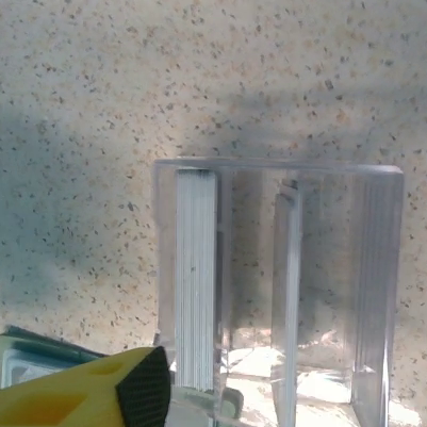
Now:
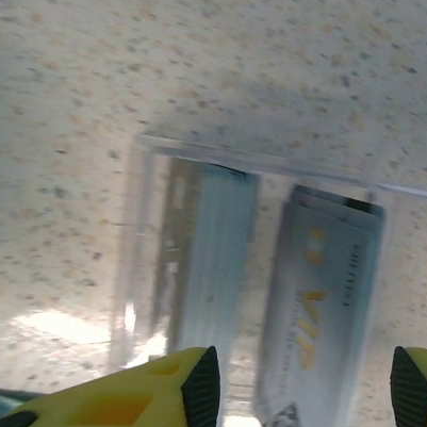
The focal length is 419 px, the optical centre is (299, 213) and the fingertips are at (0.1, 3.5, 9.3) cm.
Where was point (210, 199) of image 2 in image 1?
[183, 197]
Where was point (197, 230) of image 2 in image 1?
[177, 225]
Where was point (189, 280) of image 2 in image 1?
[176, 269]
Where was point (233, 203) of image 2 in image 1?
[201, 198]
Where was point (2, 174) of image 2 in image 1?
[97, 197]
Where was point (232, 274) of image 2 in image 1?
[206, 260]
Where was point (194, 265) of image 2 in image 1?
[178, 256]
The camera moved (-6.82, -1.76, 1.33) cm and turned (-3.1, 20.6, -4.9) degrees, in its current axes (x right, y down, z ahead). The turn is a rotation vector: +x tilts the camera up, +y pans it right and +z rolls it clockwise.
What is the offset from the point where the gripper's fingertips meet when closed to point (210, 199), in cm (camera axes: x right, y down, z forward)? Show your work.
Match in image 1: (183, 197)
Lens distortion: small
Corrected for the turn = (183, 197) rotated by (3.1, -20.6, 4.9) degrees = (-4, 150)
Shift in x = -4 − 210 = -214 px
Pixels from centre = -4 − 299 = -303 px
Depth = (focal length × move right − pixels from centre × move ahead) / shift = (419 × (-6.82) − (-303) × 1.33) / (-214) = (-2857.58 − (-402.99)) / (-214) = -2454.59 / (-214) = 11.5 cm
Right of the camera = (x − centre x) × depth / focal length = (210 − 299) × 11.5 / 419 = -2.4 cm
Down from the camera = (y − centre y) × depth / focal length = (199 − 213) × 11.5 / 419 = -0.4 cm
Offset = (right, down, depth) − fingertips = (-2.4, -0.4, 11.5) − (0.1, 3.5, 9.3) = (-2.5, -3.9, 2.2) cm
If I closed now, would that point be between the fingertips? no
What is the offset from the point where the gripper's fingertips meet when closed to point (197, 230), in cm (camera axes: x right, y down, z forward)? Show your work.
Match in image 1: (177, 225)
Lens distortion: small
Corrected for the turn = (177, 225) rotated by (3.1, -20.6, 4.9) degrees = (-15, 182)
Shift in x = -15 − 197 = -212 px
Pixels from centre = -15 − 299 = -314 px
Depth = (focal length × move right − pixels from centre × move ahead) / shift = (419 × (-6.82) − (-314) × 1.33) / (-212) = (-2857.58 − (-417.62)) / (-212) = -2439.96 / (-212) = 11.5 cm
Right of the camera = (x − centre x) × depth / focal length = (197 − 299) × 11.5 / 419 = -2.8 cm
Down from the camera = (y − centre y) × depth / focal length = (230 − 213) × 11.5 / 419 = 0.5 cm
Offset = (right, down, depth) − fingertips = (-2.8, 0.5, 11.5) − (0.1, 3.5, 9.3) = (-2.9, -3.0, 2.2) cm
If I closed now, would that point be between the fingertips? no
